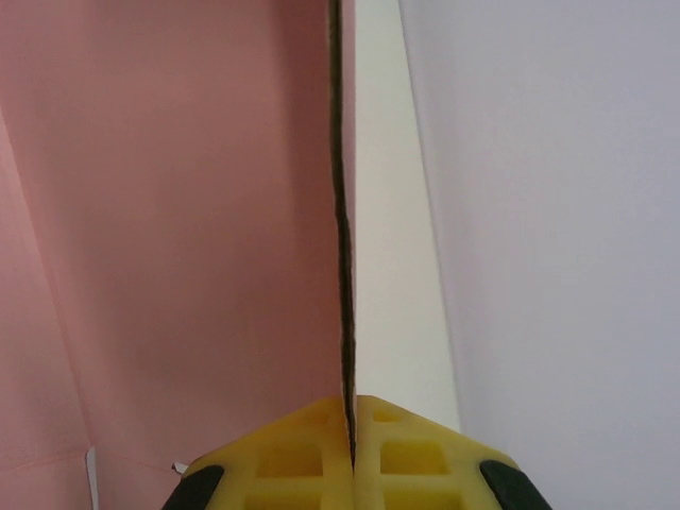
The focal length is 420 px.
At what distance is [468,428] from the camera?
574 mm

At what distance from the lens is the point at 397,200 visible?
16.46 inches

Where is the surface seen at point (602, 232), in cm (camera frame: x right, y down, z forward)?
(25.5, -2.2, 40.3)

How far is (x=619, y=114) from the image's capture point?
1.201ft

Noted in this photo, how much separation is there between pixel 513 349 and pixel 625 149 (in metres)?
0.249

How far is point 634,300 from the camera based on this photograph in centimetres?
40.6

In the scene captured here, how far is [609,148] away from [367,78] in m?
0.232

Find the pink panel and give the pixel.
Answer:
[191,214]

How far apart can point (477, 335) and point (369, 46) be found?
355 millimetres

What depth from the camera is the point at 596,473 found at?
49.1 cm

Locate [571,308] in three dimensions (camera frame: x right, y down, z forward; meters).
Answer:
(0.247, 0.058, 0.445)

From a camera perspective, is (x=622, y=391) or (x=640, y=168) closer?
(x=640, y=168)

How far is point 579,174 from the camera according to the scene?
400mm

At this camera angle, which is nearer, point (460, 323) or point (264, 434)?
point (264, 434)

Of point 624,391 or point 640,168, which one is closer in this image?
point 640,168

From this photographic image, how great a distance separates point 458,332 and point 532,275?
0.405 ft

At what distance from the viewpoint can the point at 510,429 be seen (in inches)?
21.15

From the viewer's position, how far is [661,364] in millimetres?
411
